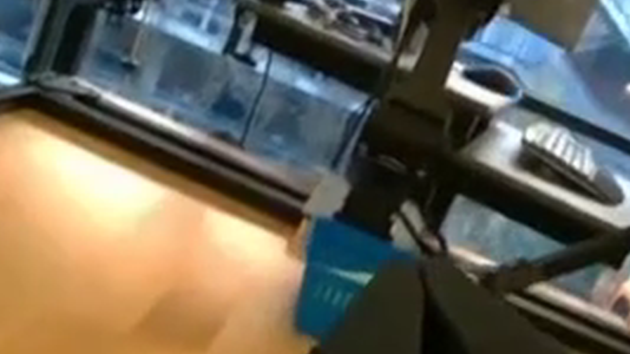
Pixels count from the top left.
The distance from the camera to the point at (496, 270) is 30 in.
The point at (156, 305) lies at roughly 20 in from the camera.
Relative to the camera, the point at (517, 130) sits at a depth of 57 in.
